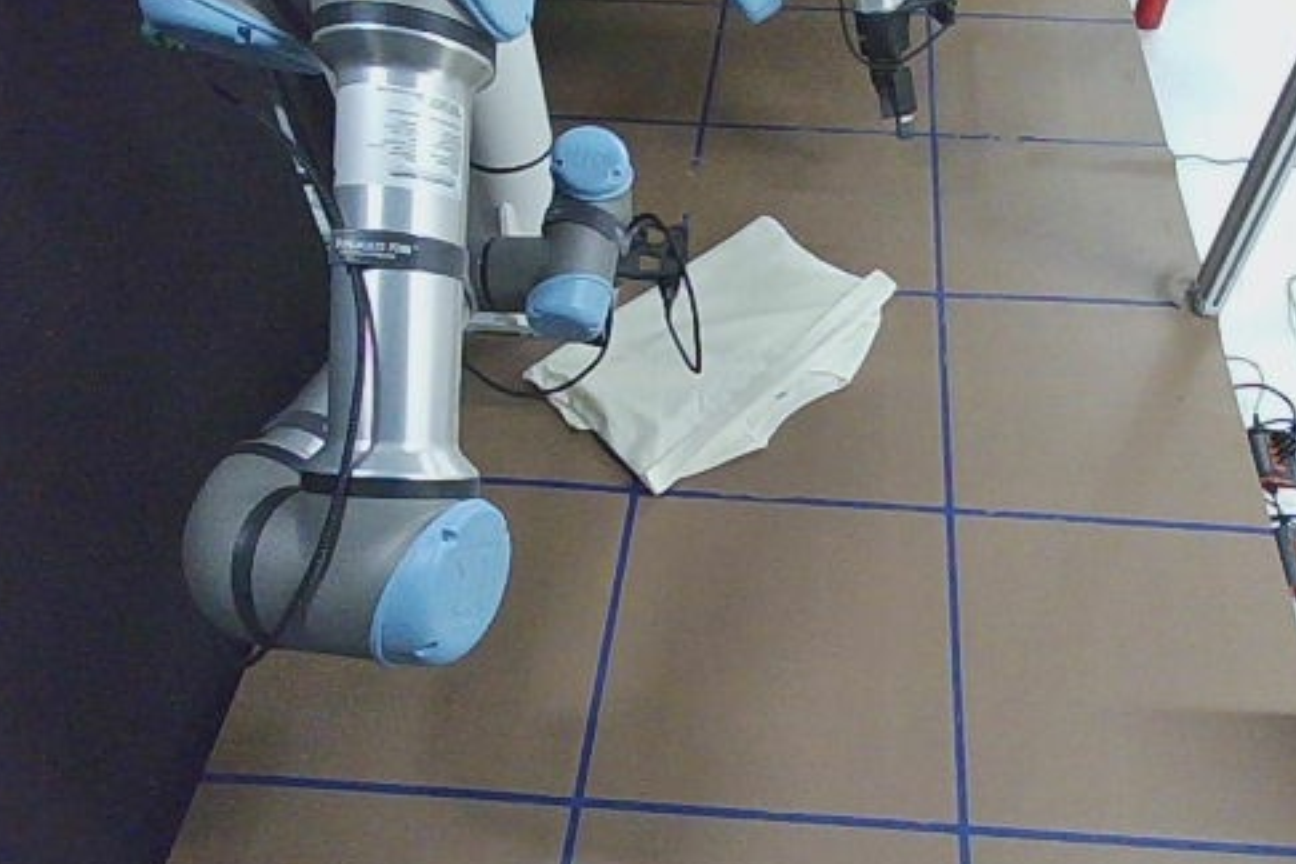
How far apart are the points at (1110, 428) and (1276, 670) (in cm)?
37.6
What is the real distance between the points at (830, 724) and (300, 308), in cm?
85.2
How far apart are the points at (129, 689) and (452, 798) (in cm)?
33.5
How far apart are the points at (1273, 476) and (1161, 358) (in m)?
0.221
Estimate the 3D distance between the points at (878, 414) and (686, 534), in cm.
31.5
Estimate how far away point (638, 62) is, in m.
1.810
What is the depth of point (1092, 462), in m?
1.281
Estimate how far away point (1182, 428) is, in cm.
131.0
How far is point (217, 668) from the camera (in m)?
1.133
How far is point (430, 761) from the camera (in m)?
1.042
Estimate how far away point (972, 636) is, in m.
1.133
